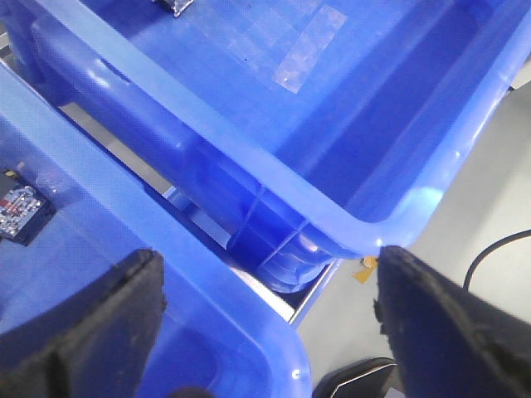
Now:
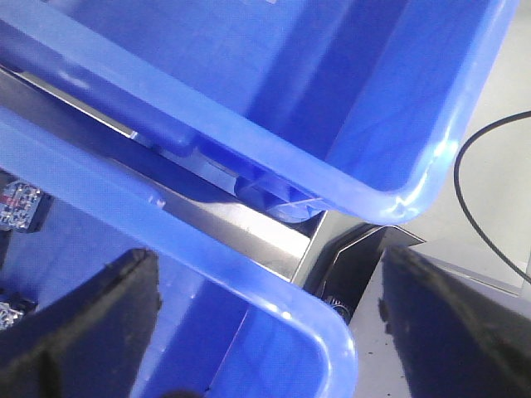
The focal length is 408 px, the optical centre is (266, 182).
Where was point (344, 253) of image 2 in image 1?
[344, 387]
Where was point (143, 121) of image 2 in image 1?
[149, 123]
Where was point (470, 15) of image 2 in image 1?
[463, 96]
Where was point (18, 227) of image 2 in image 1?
[7, 232]
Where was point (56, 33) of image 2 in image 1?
[94, 32]
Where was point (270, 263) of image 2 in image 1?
hidden
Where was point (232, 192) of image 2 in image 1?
[224, 246]
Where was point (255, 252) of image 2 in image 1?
hidden
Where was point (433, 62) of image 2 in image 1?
[429, 136]
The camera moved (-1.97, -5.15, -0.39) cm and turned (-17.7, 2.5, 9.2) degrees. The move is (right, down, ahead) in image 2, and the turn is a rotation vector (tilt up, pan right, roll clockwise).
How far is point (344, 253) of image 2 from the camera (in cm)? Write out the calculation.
Match in image 1: (344, 387)
Lens distortion: small
With the camera's turn undone = (344, 387) rotated by (17.7, -2.5, -9.2) degrees = (338, 234)
Disparity in y = 234 - 253 = -19 px
Pixels from centre = 234 - 182 = 52 px
Depth = (focal length * move down - pixels from centre * move ahead) / disparity = (408 * (-5.15) - 52 * (-0.39)) / (-19) = (-2101.2 - (-20.28)) / (-19) = -2080.92 / (-19) = 109.5 cm
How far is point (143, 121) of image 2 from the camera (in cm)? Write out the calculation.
Match in image 1: (149, 123)
Lens distortion: small
With the camera's turn undone = (149, 123) rotated by (17.7, -2.5, -9.2) degrees = (98, 7)
Disparity in y = 7 - 121 = -114 px
Pixels from centre = 7 - 182 = -175 px
Depth = (focal length * move down - pixels from centre * move ahead) / disparity = (408 * (-5.15) - (-175) * (-0.39)) / (-114) = (-2101.2 - 68.25) / (-114) = -2169.45 / (-114) = 19.0 cm
